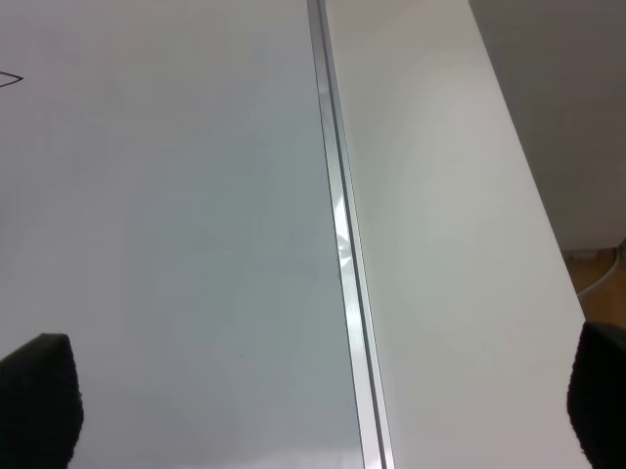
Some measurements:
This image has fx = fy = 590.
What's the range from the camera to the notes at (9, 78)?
about 520 millimetres

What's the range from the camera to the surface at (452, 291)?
about 437 millimetres

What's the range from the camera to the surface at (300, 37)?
about 591 millimetres

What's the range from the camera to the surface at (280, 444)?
about 361 millimetres

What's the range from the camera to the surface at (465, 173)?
about 507 millimetres

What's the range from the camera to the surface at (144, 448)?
about 352 millimetres

